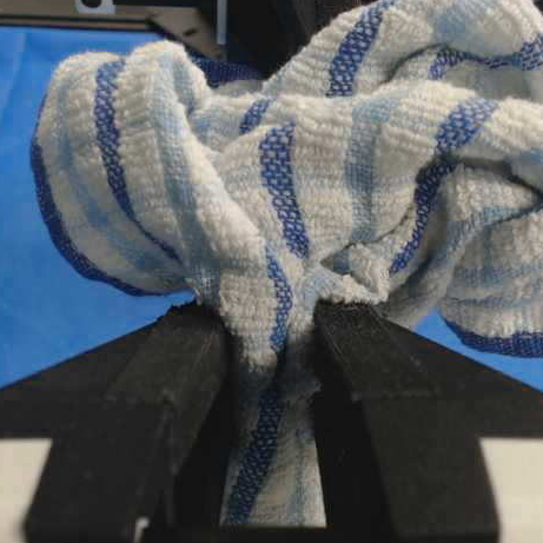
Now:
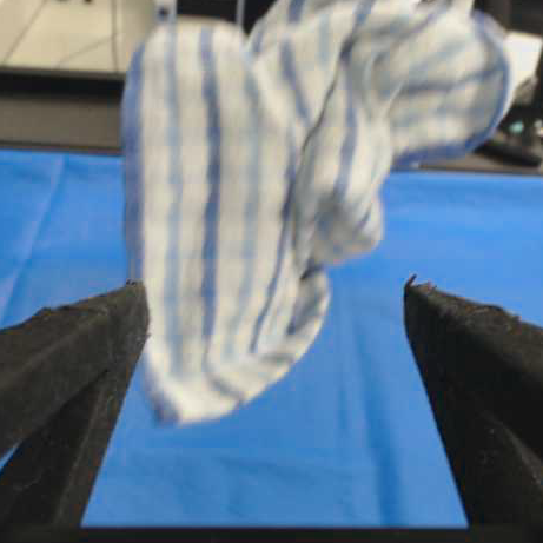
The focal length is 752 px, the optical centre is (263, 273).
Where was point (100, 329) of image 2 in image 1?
on the gripper
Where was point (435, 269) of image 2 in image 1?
hidden
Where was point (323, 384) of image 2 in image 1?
hidden
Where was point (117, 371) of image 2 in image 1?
on the gripper
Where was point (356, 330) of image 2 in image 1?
hidden
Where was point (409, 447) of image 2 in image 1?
hidden
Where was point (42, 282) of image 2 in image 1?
[3, 200]
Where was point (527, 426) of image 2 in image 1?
on the gripper
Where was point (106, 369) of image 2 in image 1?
on the gripper
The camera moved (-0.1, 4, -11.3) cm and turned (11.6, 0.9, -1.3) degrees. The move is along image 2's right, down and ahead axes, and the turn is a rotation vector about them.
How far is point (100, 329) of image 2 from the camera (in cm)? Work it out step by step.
Same point in image 1: it moves with the camera, so can't triangulate
Estimated depth: about 13.4 cm
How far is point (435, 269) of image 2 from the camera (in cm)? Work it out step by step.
Same point in image 1: hidden, so can't triangulate
Estimated depth: about 63.7 cm
